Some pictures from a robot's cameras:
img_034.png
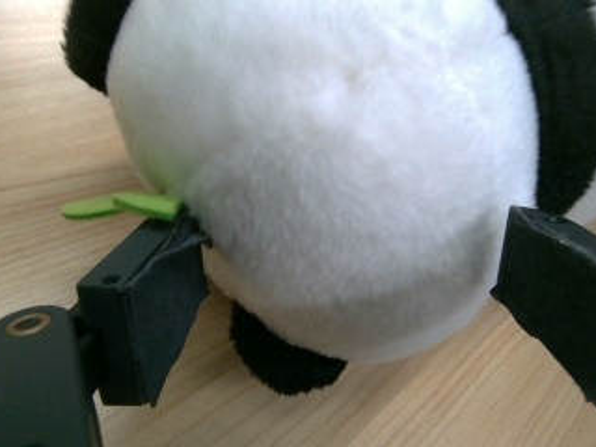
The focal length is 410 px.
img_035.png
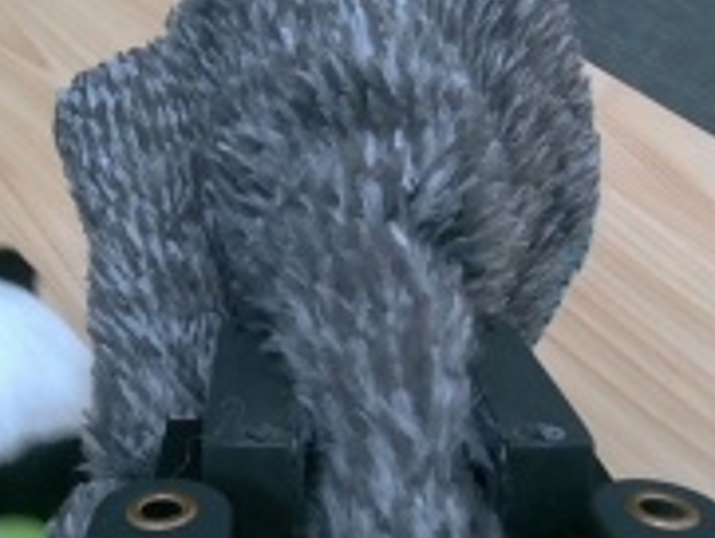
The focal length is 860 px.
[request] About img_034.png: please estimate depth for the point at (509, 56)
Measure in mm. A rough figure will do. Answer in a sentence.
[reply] It's about 103 mm away.
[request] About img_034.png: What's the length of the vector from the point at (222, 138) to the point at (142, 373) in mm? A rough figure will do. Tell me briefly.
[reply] Estimated: 55 mm.
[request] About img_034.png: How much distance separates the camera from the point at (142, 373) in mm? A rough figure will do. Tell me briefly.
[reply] Looks like 71 mm.
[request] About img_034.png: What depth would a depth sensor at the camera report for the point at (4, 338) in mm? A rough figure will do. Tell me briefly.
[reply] Roughly 63 mm from the viewpoint.
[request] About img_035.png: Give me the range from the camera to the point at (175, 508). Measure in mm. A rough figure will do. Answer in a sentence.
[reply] The camera is 71 mm from the point at (175, 508).
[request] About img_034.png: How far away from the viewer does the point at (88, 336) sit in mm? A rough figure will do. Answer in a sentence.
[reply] Its depth is about 68 mm.
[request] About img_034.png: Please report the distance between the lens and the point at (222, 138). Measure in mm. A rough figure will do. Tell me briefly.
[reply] Looks like 99 mm.
